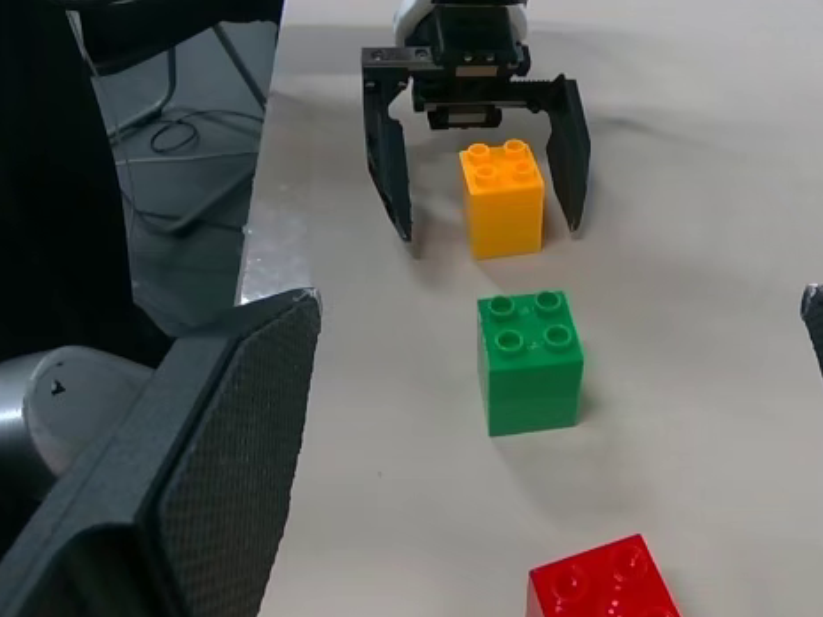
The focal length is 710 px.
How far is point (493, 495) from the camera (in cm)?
21.5
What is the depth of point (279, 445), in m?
0.082
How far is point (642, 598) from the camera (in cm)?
15.8
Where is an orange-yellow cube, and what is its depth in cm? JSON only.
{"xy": [502, 179], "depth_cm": 27.6}
